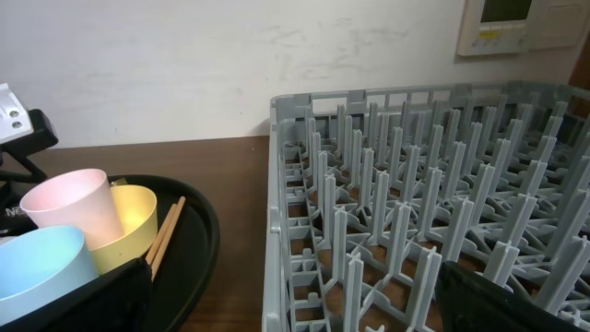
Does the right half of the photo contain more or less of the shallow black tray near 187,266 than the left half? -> less
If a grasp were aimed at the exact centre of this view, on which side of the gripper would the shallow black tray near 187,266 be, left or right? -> left
